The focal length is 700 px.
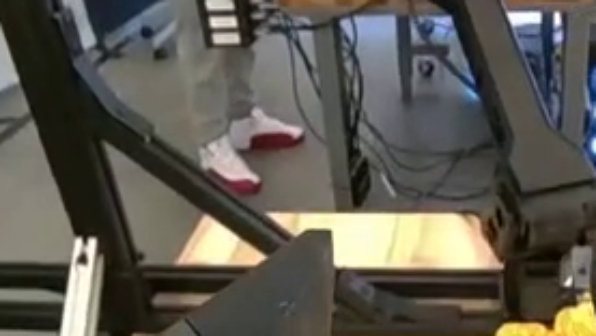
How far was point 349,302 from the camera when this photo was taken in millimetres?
586

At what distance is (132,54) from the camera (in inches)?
147.67

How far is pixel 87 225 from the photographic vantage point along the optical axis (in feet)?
1.983

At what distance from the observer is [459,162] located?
230.4cm

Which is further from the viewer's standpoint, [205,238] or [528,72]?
[205,238]

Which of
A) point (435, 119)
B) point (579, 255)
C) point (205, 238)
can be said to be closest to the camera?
point (579, 255)

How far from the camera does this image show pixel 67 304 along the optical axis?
60.7cm

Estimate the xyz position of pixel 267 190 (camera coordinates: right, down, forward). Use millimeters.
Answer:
(-86, 72, 2365)

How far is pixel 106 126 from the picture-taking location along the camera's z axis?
552mm

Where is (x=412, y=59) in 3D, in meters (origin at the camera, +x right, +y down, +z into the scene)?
(0.484, -0.456, 2.879)

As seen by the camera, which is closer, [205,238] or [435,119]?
[205,238]

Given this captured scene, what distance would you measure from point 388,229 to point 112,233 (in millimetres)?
273

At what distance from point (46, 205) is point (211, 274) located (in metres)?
2.027

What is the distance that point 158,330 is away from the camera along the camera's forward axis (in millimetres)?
657

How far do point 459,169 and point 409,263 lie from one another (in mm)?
1650

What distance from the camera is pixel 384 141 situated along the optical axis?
2505mm

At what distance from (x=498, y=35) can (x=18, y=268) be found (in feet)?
1.694

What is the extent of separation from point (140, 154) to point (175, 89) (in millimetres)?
2739

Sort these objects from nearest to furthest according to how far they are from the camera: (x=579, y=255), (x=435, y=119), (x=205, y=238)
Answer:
(x=579, y=255) < (x=205, y=238) < (x=435, y=119)

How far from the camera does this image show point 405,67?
281.2cm

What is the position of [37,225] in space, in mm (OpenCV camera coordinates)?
(-832, 183, 2460)
